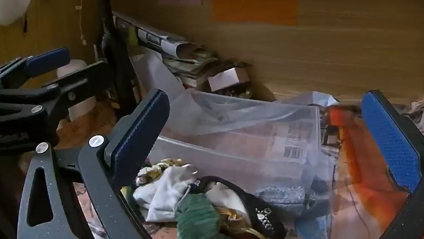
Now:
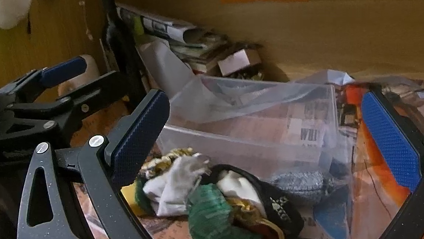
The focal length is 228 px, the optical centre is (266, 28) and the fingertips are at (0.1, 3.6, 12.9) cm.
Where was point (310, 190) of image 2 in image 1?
[293, 204]
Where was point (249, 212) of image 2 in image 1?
[235, 220]
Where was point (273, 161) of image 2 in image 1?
[256, 175]
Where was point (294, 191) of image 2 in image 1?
[278, 203]
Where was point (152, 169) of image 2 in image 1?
[143, 177]
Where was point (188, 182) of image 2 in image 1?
[177, 191]
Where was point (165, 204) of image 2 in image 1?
[154, 211]
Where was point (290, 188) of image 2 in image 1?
[274, 200]
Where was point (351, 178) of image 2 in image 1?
[331, 194]
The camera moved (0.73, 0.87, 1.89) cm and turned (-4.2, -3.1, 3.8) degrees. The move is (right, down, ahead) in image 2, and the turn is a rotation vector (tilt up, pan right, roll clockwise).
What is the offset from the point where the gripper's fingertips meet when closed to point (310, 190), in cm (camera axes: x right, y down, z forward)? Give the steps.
In image 1: (293, 204)
Lens distortion: too large to triangulate
Depth by eye ≈ 20.3 cm
Right of the camera ≈ 5.0 cm
Down from the camera ≈ 18.1 cm
From the fingertips = (right, down, depth) − fingertips = (5.0, 18.1, 20.3) − (0.1, 3.6, 12.9) = (4.9, 14.5, 7.4) cm
Between the fingers? no
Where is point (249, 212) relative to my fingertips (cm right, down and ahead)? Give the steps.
In image 1: (235, 220)
Lens distortion: too large to triangulate
Depth by eye ≈ 16.2 cm
Right of the camera ≈ -1.6 cm
Down from the camera ≈ 17.3 cm
From the fingertips = (right, down, depth) − fingertips = (-1.6, 17.3, 16.2) − (0.1, 3.6, 12.9) = (-1.7, 13.7, 3.3) cm
Between the fingers? no
